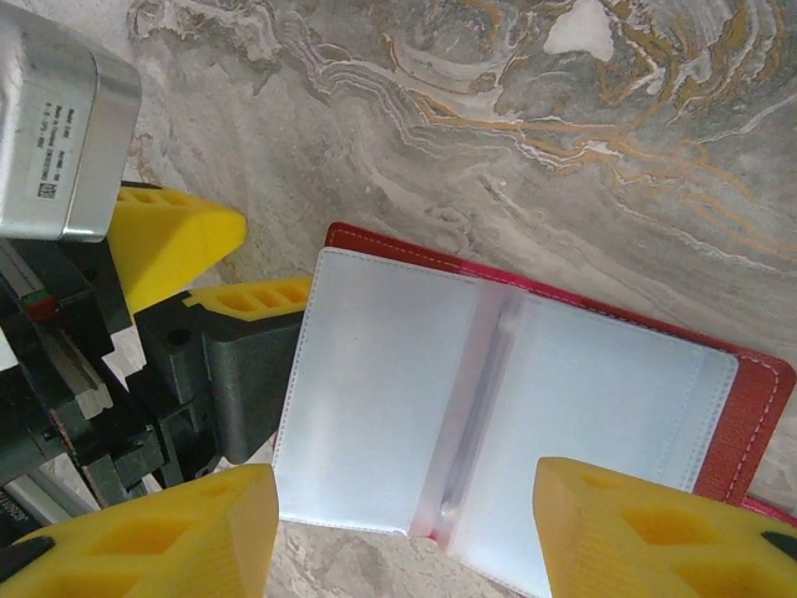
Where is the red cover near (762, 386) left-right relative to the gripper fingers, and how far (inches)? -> right: 4.0 in
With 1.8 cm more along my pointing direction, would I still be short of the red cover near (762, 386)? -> yes
